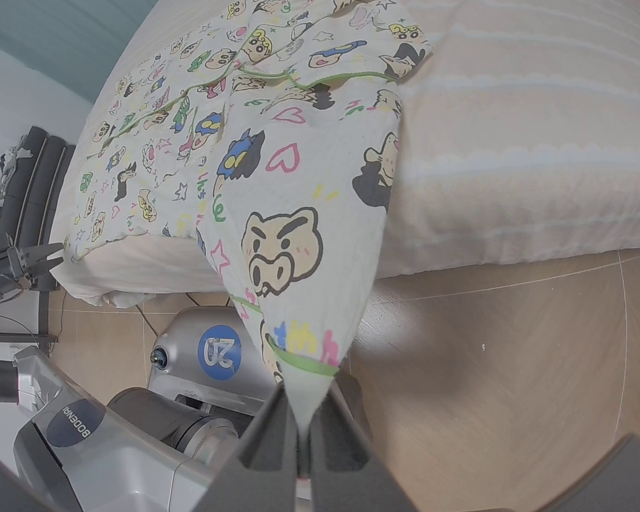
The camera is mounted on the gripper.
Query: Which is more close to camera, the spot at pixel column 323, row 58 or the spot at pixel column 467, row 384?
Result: the spot at pixel column 323, row 58
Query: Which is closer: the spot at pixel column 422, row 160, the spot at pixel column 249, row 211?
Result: the spot at pixel column 249, row 211
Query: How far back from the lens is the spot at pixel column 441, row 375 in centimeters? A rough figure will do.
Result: about 48 centimeters
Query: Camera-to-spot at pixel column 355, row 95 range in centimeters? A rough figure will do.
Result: about 13 centimeters
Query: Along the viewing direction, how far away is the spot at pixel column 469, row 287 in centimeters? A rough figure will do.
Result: about 51 centimeters
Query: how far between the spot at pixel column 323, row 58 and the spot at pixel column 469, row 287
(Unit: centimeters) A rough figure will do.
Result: about 55 centimeters
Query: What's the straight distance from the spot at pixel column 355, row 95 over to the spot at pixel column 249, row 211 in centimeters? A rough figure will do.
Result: about 10 centimeters
